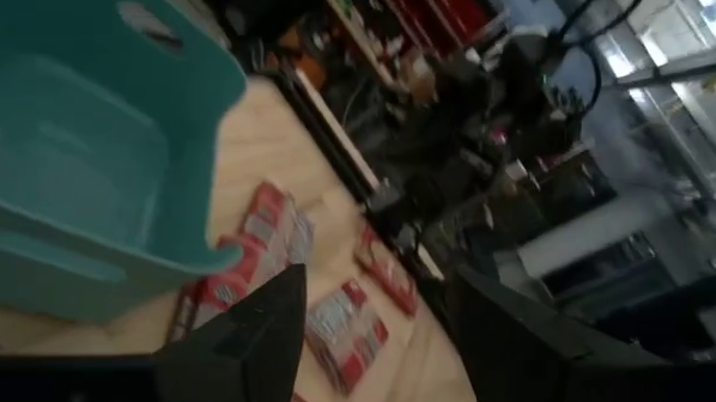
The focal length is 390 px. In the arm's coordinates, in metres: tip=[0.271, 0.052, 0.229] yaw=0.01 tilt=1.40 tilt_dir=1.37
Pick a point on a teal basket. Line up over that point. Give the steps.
Teal basket: pixel (67, 152)
Where the gripper would land: below the picture
Gap right in the picture ≈ -0.106 m
Gap up in the picture ≈ 0.213 m
Picture right, in the arm's axes = (cos(yaw), sin(yaw)) = (cos(0.01), sin(0.01)) = (1.000, 0.010)
Picture up, in the arm's axes = (-sin(yaw), cos(yaw)) = (-0.010, 1.000)
Move = gap right · picture right + gap up · picture up = -0.106 · (1.000, 0.010) + 0.213 · (-0.010, 1.000) = (-0.108, 0.212) m
Goal = tip + move = (0.271, 0.052) + (-0.108, 0.212) = (0.163, 0.264) m
Distance to move = √((-0.108)² + 0.212²) = 0.238 m
Already lined up (within 0.02 m)? 0.238 ≥ 0.02, so no
